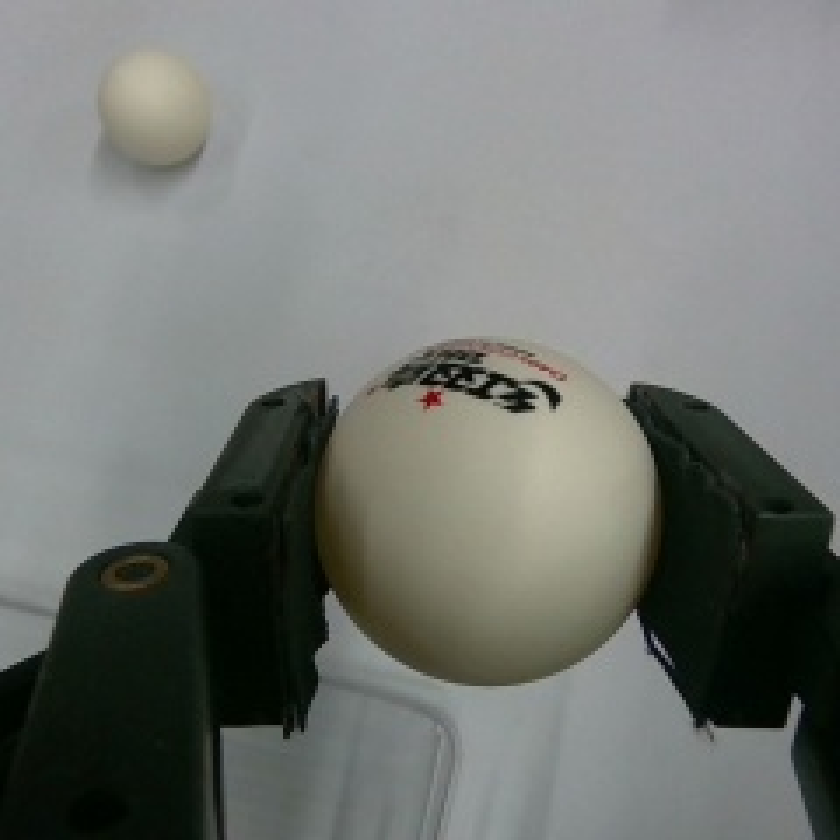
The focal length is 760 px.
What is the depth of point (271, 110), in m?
0.30
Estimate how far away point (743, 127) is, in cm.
29.1
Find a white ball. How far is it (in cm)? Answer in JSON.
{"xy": [152, 96], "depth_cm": 26.5}
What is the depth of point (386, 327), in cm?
27.9
